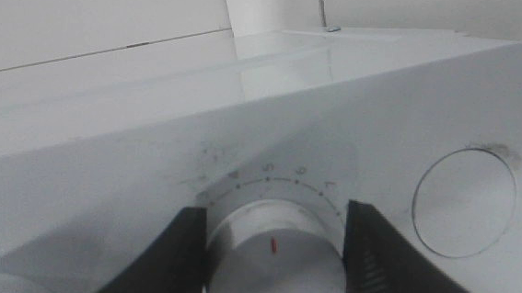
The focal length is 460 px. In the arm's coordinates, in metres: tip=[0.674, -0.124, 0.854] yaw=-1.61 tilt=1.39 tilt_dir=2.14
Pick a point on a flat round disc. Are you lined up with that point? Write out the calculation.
Flat round disc: at (463, 202)
Where the gripper would land if it went straight down: (275, 242)
Error right in the image ≈ -0.004 m
Error up in the image ≈ -0.010 m, after correcting for the viewing angle (in raw pixels, the point is above the landing spot)
Image right, in the arm's axes = (cos(yaw), sin(yaw)) = (cos(-1.61), sin(-1.61)) = (-0.039, -0.999)
Image up, in the arm's axes = (-sin(yaw), cos(yaw)) = (0.999, -0.039)
Move = error right × image right + error up × image up = -0.004 × (-0.039, -0.999) + (-0.010) × (0.999, -0.039) = (-0.010, 0.004) m
Goal = tip + move = (0.674, -0.124) + (-0.010, 0.004) = (0.664, -0.120) m
Length of the move = √((-0.010)² + 0.004²) = 0.011 m
Lined up (within 0.02 m)? 0.011 < 0.02, so yes
